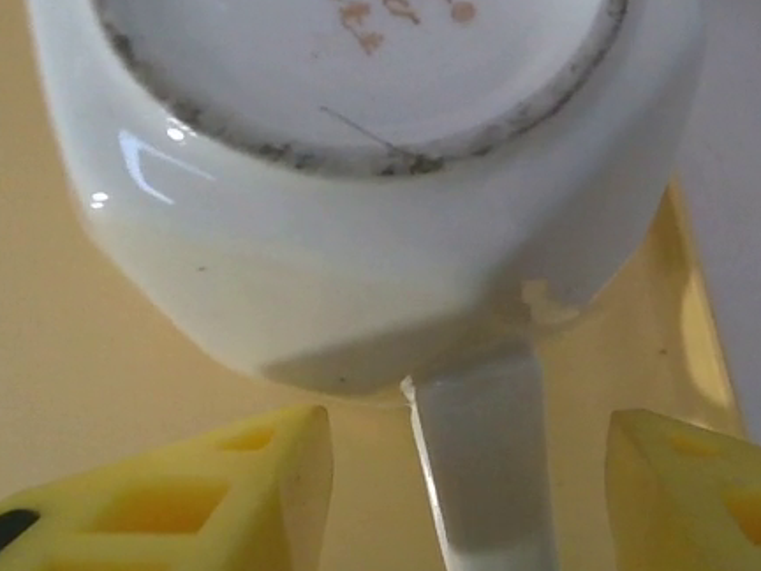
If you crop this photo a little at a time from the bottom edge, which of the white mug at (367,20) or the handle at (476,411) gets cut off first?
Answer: The handle.
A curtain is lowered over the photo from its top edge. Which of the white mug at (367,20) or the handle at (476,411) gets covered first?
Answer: The white mug.
